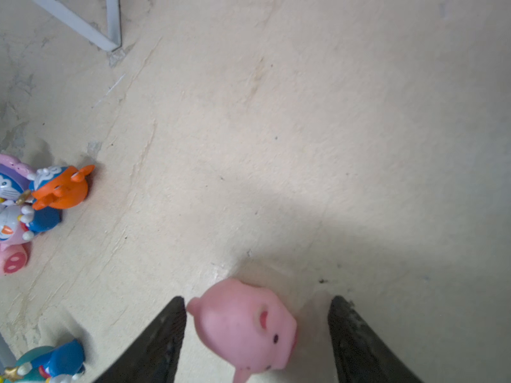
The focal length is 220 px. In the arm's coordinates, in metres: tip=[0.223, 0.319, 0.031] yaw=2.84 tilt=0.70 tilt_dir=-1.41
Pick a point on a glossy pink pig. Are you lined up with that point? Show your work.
Glossy pink pig: at (245, 323)
Where the gripper would land, going straight down: (255, 311)
Error right in the image ≈ -0.001 m
Error up in the image ≈ -0.001 m
Image right, in the arm's axes = (cos(yaw), sin(yaw)) = (cos(2.84), sin(2.84)) = (-0.955, 0.297)
Image up, in the arm's axes = (-sin(yaw), cos(yaw)) = (-0.297, -0.955)
Move = error right × image right + error up × image up = -0.001 × (-0.955, 0.297) + (-0.001) × (-0.297, -0.955) = (0.001, 0.001) m
Goal = tip + move = (0.223, 0.319) + (0.001, 0.001) = (0.224, 0.320) m
Length of the move = √(0.001² + 0.001²) = 0.001 m
Lined up (within 0.02 m)? 0.001 < 0.02, so yes
